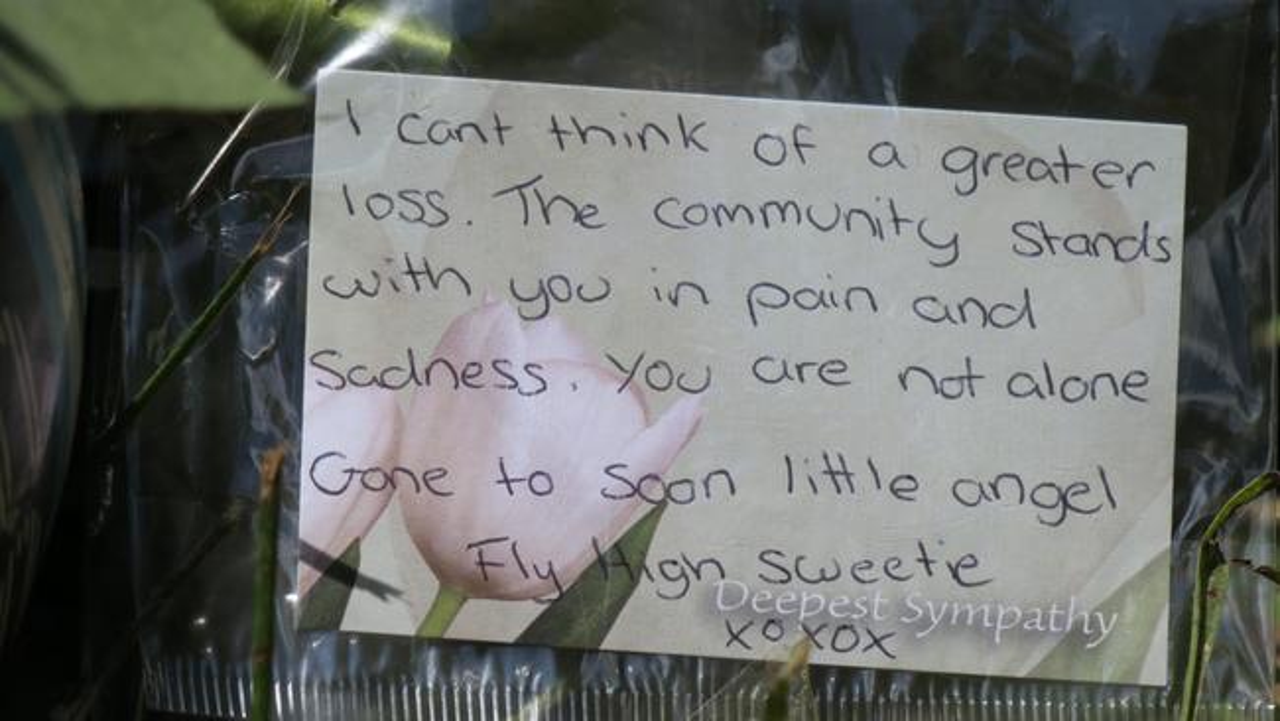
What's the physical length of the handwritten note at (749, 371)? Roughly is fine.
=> approximately 10 cm
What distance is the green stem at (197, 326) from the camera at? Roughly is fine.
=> approximately 25 cm
